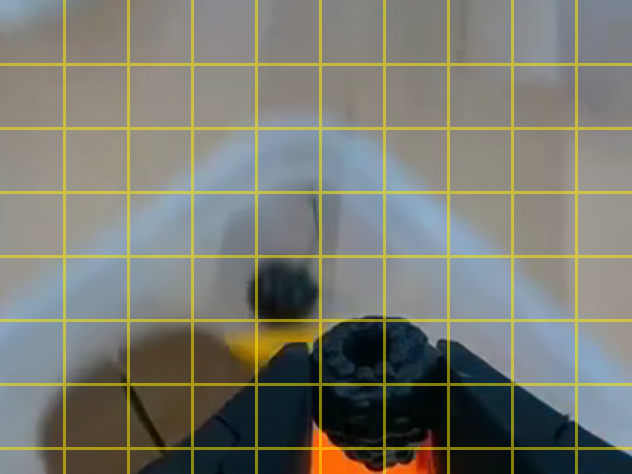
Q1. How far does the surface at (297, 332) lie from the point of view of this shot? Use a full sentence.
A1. The distance from the camera to the surface at (297, 332) is 8.3 inches.

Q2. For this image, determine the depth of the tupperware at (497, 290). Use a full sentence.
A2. The estimated depth of the tupperware at (497, 290) from the camera is 8.8 inches.

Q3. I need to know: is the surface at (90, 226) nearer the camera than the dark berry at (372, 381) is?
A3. nope

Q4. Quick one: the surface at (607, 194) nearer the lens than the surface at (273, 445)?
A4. nope

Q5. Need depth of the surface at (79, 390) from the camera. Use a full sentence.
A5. The camera is separated from the surface at (79, 390) by 6.7 inches.

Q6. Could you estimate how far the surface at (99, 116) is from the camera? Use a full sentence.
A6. The depth of the surface at (99, 116) is 10.2 inches.

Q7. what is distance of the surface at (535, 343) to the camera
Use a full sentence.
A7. The depth of the surface at (535, 343) is 8.4 inches.

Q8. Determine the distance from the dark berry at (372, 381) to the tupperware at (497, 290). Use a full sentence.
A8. The distance separating the dark berry at (372, 381) and the tupperware at (497, 290) is roughly 5.7 inches.

